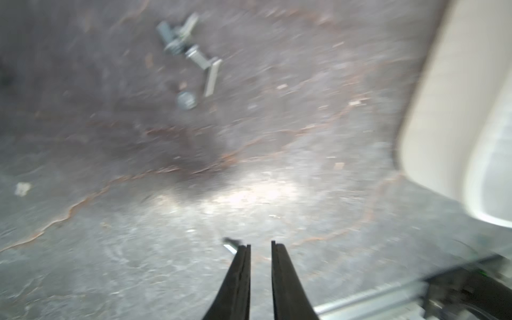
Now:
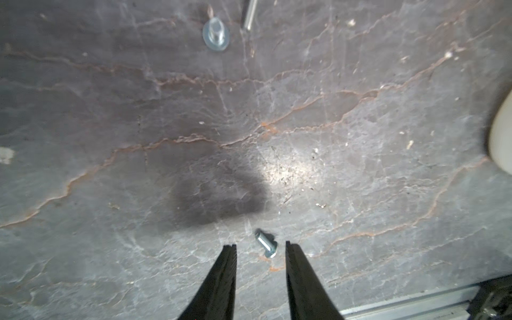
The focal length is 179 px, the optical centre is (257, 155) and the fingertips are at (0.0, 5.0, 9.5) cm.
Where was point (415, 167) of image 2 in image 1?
[347, 182]
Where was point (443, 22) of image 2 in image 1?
[348, 82]
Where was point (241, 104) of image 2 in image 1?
[207, 143]
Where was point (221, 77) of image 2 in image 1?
[191, 125]
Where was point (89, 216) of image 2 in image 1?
[84, 235]
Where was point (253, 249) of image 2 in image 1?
[222, 256]
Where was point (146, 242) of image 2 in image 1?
[130, 255]
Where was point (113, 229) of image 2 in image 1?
[104, 244]
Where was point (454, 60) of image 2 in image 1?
[362, 106]
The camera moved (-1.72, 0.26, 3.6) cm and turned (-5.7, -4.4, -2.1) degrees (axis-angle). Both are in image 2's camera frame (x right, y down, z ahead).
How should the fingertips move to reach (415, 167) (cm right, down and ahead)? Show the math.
In image 1: (347, 182)
Lens distortion: small
Without the rotation = (347, 182) rotated by (5.7, 4.4, 2.1) degrees = (363, 168)
Disparity in x = 363 - 415 = -52 px
Pixels from centre = 363 - 257 = 106 px
Depth = (focal length · move right - pixels from centre · move ahead) / disparity = (179 · (-1.72) - 106 · 3.6) / (-52) = (-307.88 - 381.6) / (-52) = -689.48 / (-52) = 13.3 cm
Right of the camera = (x - centre x) · depth / focal length = (415 - 257) · 13.3 / 179 = 11.7 cm
Down from the camera = (y - centre y) · depth / focal length = (167 - 155) · 13.3 / 179 = 0.9 cm
From the fingertips = (right, down, depth) - fingertips = (11.7, 0.9, 13.3) - (0.0, 5.0, 9.5) = (11.7, -4.1, 3.8) cm
Between the fingers? no
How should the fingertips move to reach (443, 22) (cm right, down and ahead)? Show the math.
In image 1: (348, 82)
Lens distortion: small
Without the rotation = (348, 82) rotated by (5.7, 4.4, 2.1) degrees = (374, 60)
Disparity in x = 374 - 443 = -69 px
Pixels from centre = 374 - 257 = 117 px
Depth = (focal length · move right - pixels from centre · move ahead) / disparity = (179 · (-1.72) - 117 · 3.6) / (-69) = (-307.88 - 421.2) / (-69) = -729.08 / (-69) = 10.6 cm
Right of the camera ≈ 11.1 cm
Down from the camera ≈ -7.4 cm
From the fingertips = (right, down, depth) - fingertips = (11.1, -7.4, 10.6) - (0.0, 5.0, 9.5) = (11.1, -12.4, 1.1) cm
Between the fingers? no
